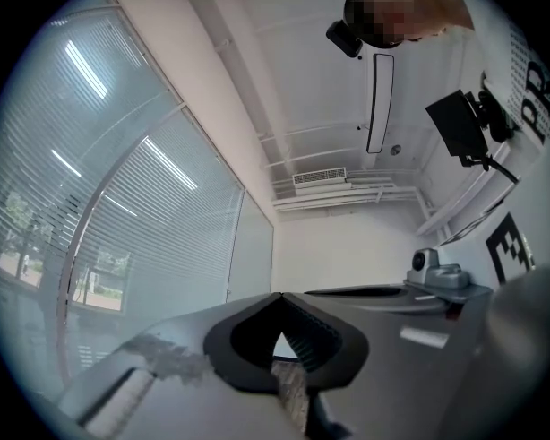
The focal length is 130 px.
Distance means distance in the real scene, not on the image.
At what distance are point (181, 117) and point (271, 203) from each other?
7.193 feet

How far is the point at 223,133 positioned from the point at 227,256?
1.431m

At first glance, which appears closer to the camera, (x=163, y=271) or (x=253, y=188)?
(x=163, y=271)

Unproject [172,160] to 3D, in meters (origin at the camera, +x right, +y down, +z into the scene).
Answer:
(-0.778, -0.450, 0.844)

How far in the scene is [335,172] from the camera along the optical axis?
2.253 meters

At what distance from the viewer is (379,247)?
2.293 metres

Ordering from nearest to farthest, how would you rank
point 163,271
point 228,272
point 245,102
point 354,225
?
point 163,271
point 228,272
point 245,102
point 354,225

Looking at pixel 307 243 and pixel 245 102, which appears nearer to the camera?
pixel 245 102

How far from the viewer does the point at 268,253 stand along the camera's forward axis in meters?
2.482

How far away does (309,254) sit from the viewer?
260.7 centimetres

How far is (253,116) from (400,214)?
3676 millimetres

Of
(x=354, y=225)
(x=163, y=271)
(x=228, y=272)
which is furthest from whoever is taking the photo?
(x=354, y=225)

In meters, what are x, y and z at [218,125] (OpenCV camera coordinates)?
(-0.654, -1.079, 1.314)

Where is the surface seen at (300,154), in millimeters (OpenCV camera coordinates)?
(510, -1325, 2557)

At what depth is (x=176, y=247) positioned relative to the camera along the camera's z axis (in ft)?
2.752

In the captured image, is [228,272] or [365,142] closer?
[228,272]

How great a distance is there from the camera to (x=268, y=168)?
9.394 ft

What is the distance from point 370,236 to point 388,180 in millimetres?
1258

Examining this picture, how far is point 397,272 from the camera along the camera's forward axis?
1.997 m

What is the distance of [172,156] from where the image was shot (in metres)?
0.839

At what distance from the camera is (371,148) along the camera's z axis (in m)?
1.615

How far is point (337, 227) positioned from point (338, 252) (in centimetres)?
53.6

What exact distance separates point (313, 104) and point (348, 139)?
3.113 feet
